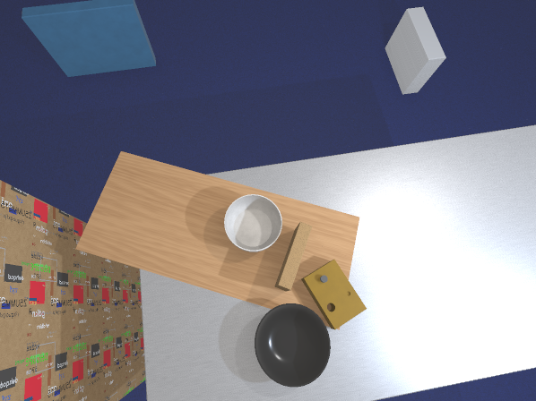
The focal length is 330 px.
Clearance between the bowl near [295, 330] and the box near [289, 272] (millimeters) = 24
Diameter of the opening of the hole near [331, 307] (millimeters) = 17
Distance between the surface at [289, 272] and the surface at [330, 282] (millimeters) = 106
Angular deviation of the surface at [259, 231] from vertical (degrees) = 90
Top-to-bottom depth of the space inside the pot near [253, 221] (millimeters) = 56
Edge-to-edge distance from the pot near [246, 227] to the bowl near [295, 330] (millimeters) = 116
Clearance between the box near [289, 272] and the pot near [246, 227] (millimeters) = 30
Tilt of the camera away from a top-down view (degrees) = 17
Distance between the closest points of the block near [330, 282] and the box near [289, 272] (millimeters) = 23
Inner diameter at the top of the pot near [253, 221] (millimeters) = 122
